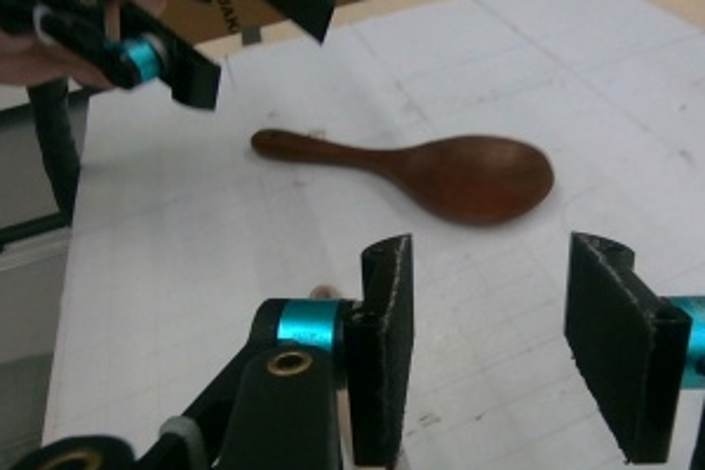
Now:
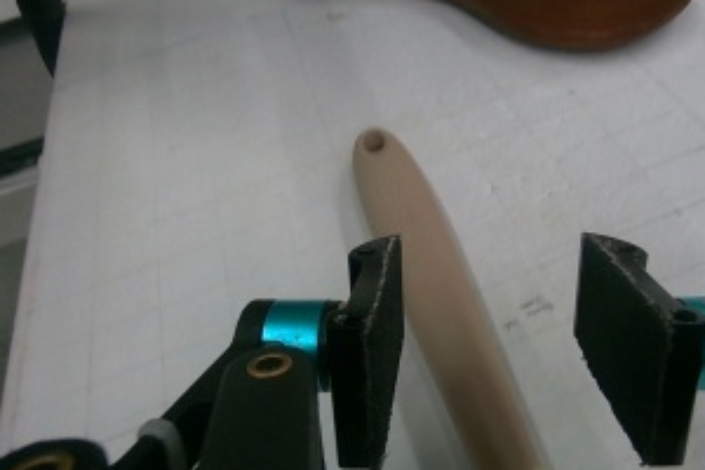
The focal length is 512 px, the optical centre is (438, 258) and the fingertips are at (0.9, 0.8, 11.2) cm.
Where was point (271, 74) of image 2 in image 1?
[249, 230]
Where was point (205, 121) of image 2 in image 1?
[196, 268]
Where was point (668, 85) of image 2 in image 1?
[533, 252]
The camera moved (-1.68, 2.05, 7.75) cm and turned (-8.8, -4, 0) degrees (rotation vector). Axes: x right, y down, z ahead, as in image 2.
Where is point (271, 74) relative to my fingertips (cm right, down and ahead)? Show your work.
Same point in image 1: (249, 230)
Lens distortion: small
Without the rotation = (249, 230) rotated by (8.8, 4, 0) degrees = (285, 151)
Parallax in y = 151 - 74 = 77 px
Pixels from centre = 151 - 258 = -107 px
Depth = (focal length × move down - pixels from centre × move ahead) / parallax = (512 × 2.05 - (-107) × 7.75) / 77 = (1049.6 - (-829.25)) / 77 = 1878.85 / 77 = 24.4 cm
Right of the camera = (x - centre x) × depth / focal length = (271 - 438) × 24.4 / 512 = -8.0 cm
Down from the camera = (y - centre y) × depth / focal length = (74 - 258) × 24.4 / 512 = -8.8 cm
Offset = (right, down, depth) - fingertips = (-8.0, -8.8, 24.4) - (0.9, 0.8, 11.2) = (-8.9, -9.6, 13.2) cm
Between the fingers? no
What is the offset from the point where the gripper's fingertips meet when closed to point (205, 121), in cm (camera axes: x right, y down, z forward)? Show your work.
Same point in image 1: (196, 268)
Lens distortion: small
Without the rotation = (196, 268) rotated by (8.8, 4, 0) degrees = (237, 190)
Parallax in y = 190 - 121 = 69 px
Pixels from centre = 190 - 258 = -68 px
Depth = (focal length × move down - pixels from centre × move ahead) / parallax = (512 × 2.05 - (-68) × 7.75) / 69 = (1049.6 - (-527)) / 69 = 1576.6 / 69 = 22.8 cm
Right of the camera = (x - centre x) × depth / focal length = (205 - 438) × 22.8 / 512 = -10.4 cm
Down from the camera = (y - centre y) × depth / focal length = (121 - 258) × 22.8 / 512 = -6.1 cm
Offset = (right, down, depth) - fingertips = (-10.4, -6.1, 22.8) - (0.9, 0.8, 11.2) = (-11.3, -6.9, 11.6) cm
Between the fingers? no
